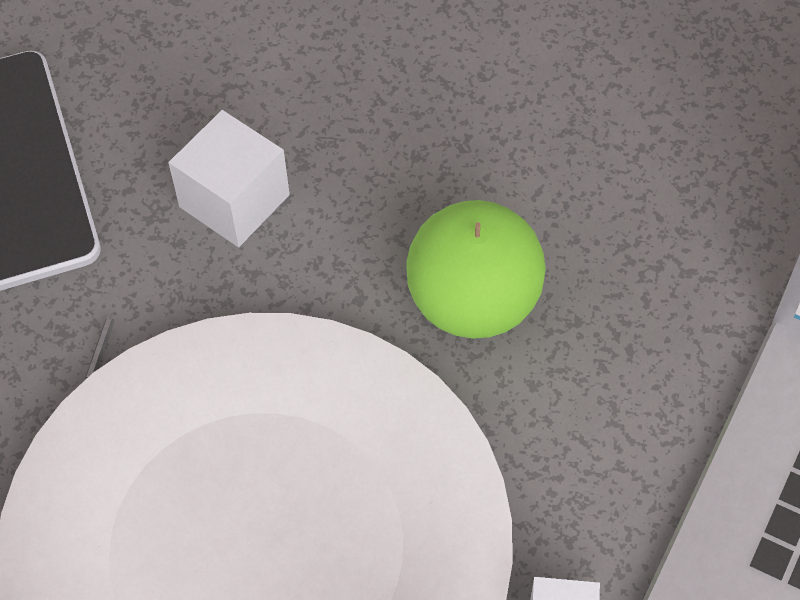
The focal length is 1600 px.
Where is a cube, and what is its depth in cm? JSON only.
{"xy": [230, 178], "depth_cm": 83.1}
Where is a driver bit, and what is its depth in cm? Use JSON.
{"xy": [100, 346], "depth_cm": 82.6}
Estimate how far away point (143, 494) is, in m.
0.786
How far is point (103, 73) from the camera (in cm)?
92.0
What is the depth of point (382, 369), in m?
0.808
